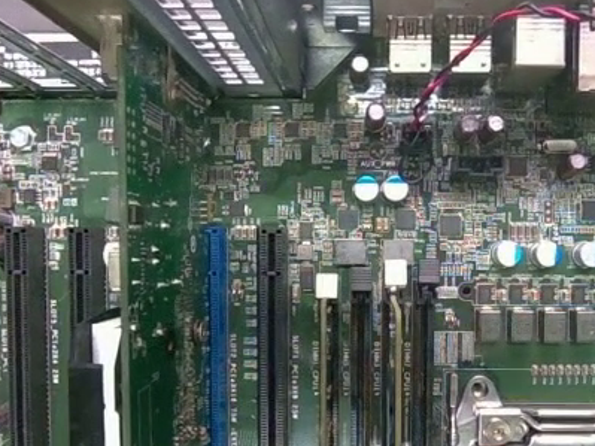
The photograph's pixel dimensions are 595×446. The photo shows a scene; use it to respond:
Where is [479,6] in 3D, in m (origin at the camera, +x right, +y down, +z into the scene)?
(0.052, -0.061, 0.167)

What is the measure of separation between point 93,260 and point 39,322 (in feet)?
0.096

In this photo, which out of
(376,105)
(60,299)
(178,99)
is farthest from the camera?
(60,299)

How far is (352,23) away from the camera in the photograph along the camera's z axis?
0.172 m

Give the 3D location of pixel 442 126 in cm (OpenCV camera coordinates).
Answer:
(4.7, -3.1, 19.2)

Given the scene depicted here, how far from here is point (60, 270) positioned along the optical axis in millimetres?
205

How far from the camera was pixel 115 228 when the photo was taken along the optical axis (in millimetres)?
203

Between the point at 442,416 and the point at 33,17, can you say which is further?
the point at 442,416

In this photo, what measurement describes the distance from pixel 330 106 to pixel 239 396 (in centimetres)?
10.0

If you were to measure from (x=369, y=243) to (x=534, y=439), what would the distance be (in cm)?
8.3

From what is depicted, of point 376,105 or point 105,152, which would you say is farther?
point 105,152

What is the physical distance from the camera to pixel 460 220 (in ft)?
0.621

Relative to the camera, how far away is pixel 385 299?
0.619 ft

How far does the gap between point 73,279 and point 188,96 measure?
0.073 m

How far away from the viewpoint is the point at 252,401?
0.642 feet

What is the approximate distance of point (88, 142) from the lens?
0.677 feet

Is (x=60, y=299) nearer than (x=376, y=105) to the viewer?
No

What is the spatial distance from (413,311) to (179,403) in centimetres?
7.7

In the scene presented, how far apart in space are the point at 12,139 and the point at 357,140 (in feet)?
0.373

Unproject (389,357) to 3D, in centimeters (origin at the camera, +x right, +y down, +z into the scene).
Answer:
(3.0, 4.4, 18.8)

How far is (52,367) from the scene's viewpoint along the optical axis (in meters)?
0.204

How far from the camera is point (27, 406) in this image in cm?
19.8

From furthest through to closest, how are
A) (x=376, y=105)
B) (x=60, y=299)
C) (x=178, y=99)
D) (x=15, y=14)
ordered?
(x=60, y=299) > (x=376, y=105) > (x=178, y=99) > (x=15, y=14)
